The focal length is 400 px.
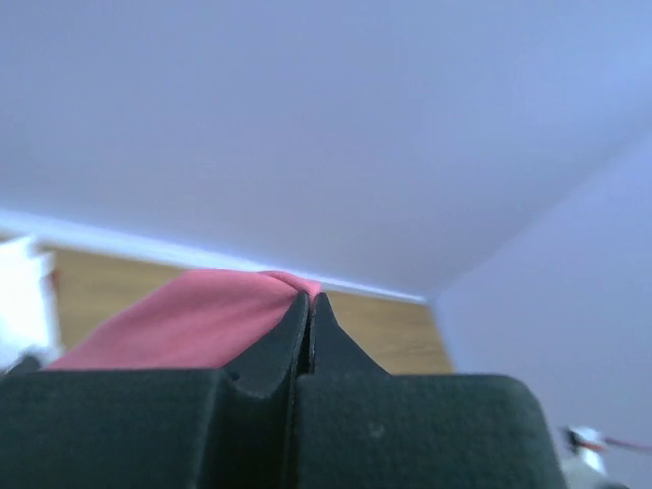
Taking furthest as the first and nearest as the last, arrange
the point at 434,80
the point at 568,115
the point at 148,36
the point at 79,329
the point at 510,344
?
1. the point at 510,344
2. the point at 568,115
3. the point at 434,80
4. the point at 79,329
5. the point at 148,36

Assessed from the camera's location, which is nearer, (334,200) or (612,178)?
(334,200)

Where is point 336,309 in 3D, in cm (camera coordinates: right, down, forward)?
(1.8, 13.2, 88.6)

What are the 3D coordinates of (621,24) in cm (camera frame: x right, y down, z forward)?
(43.9, -33.6, 59.2)

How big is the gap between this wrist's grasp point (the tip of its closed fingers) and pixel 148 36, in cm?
47.4

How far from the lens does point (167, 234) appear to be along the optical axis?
2.429 feet

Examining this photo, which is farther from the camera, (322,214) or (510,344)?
(510,344)

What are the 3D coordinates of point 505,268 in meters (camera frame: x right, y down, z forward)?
(0.443, 0.048, 0.994)

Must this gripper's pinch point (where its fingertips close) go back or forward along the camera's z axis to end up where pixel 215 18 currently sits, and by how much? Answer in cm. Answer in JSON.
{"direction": "forward", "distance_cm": 32.5}

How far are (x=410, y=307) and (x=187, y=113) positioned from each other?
72.3 cm

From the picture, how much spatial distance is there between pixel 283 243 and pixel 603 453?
2.451 ft

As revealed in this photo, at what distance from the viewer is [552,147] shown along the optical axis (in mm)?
788

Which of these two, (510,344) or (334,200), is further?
(510,344)

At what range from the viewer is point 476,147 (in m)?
0.743

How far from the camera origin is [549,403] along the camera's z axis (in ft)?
2.799

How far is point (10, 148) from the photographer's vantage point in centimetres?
54.4

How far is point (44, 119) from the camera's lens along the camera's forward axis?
1.721ft

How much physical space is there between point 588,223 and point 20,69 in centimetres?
102.4

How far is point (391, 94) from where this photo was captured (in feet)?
2.009

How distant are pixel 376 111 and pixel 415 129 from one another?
8.7 centimetres

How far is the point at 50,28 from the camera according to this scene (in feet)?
1.462

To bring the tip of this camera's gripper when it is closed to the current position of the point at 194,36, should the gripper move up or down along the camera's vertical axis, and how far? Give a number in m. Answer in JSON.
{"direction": "up", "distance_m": 0.280}

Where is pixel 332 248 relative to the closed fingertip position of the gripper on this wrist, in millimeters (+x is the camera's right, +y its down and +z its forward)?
(15, -22, 738)

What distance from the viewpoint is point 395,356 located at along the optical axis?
90.1 cm

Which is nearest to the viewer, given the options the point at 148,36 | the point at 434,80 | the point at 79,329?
the point at 148,36

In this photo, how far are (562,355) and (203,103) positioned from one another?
859mm

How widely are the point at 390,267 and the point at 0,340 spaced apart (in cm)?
76.9
